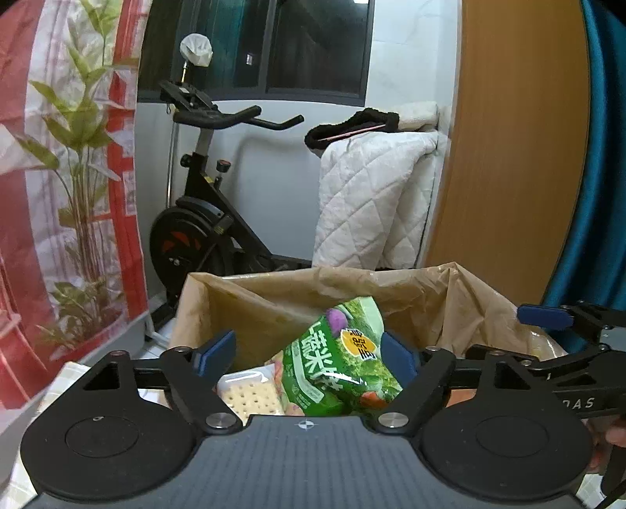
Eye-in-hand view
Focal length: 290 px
how far is it the green snack packet @ (340,364) to pixel (263,112)
I need it in millimeters. Number only. 1259
From this vantage point, how far off is the white quilt @ (371,203) in millimeters? Number only. 707
What's the depth of the brown paper bag @ (273,298) in this frame in millimeters? Number only. 295
What is the distance between the brown paper bag @ (273,298) and the white quilt @ (371,203), measured point to point in millimeters? Number only. 490
Judging from the image, how far is the plant @ (70,176) from the wooden panel @ (508,156) in millimeters? Number only. 1068
In this picture, how far from the camera is the wooden panel @ (508,156) in millimeters? Number only. 462
If I'm looking through this camera, how far away is the green snack packet @ (340,364) in millimeters? Number only. 215
Any idea how far pixel (467,466) is from pixel (129,325) in millimeters? Number only. 1155
